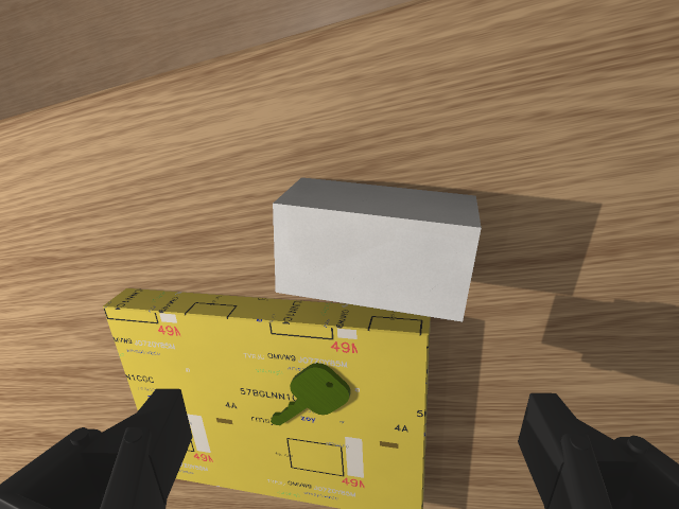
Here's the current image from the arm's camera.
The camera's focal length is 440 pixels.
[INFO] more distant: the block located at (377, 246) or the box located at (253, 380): the box
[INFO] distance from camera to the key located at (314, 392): 23.3 cm
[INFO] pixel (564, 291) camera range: 20.5 cm
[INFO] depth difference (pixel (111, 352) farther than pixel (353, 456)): 4.3 cm
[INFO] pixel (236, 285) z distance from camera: 24.7 cm
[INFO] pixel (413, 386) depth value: 22.1 cm
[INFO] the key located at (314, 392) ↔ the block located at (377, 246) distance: 10.1 cm
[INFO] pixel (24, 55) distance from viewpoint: 121.7 cm
